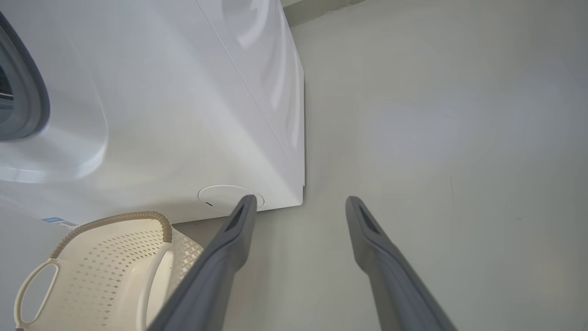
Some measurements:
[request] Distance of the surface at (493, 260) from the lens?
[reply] 269 mm
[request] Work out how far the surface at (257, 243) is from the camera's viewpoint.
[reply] 397 mm
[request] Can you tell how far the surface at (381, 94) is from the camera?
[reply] 485 mm
